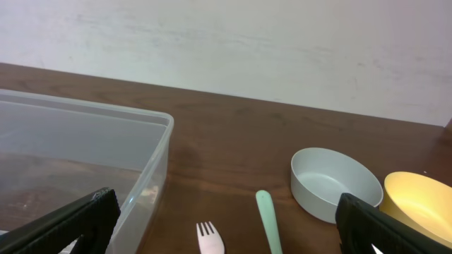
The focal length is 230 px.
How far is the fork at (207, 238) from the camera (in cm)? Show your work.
Physical size ≈ 2.3 cm
Edges: (198, 240), (219, 237)
Size in pixels = √((219 - 198)² + (240 - 237)²) = 21 px
Depth = focal length · physical size / size in pixels = 230 · 2.3 / 21 = 25.2 cm
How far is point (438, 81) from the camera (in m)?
0.553
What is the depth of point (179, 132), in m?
0.440
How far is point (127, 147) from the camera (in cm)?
31.9
